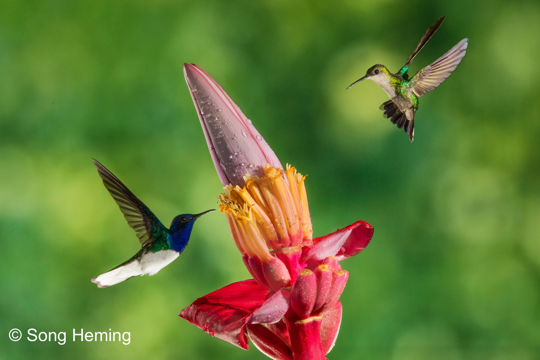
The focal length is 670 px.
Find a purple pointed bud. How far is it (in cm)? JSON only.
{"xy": [228, 131], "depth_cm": 53.5}
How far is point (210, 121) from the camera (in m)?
0.538
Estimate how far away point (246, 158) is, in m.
0.540
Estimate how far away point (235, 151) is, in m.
0.538
